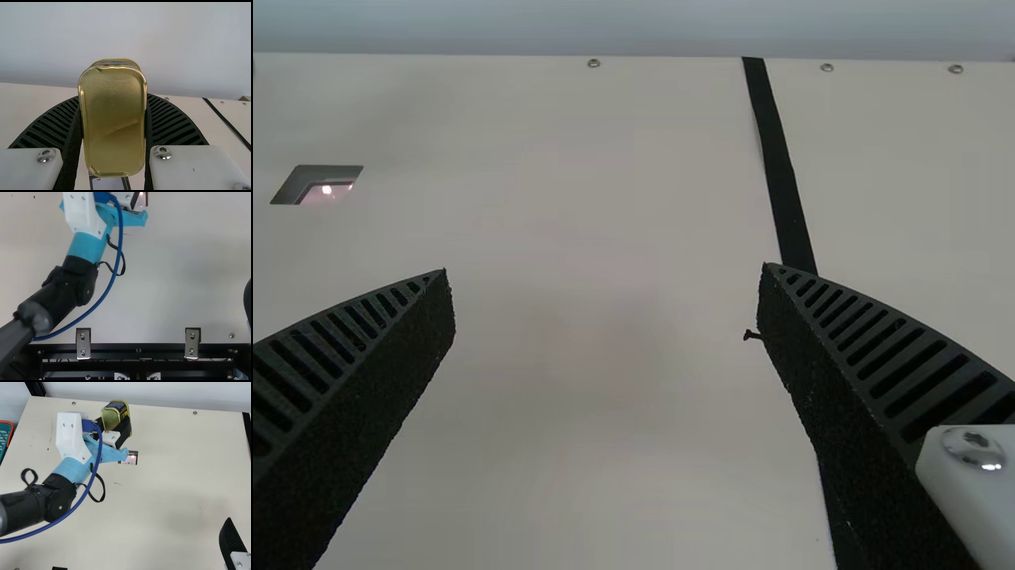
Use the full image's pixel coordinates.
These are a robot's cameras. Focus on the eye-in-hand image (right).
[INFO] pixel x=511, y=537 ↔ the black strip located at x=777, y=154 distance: 361 mm
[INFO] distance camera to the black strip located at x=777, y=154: 419 mm
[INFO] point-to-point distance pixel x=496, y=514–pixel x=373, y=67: 495 mm
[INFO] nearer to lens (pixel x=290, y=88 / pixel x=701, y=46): pixel x=290, y=88
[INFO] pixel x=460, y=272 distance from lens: 336 mm
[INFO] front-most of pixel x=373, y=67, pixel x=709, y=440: pixel x=709, y=440
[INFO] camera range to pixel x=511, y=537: 235 mm
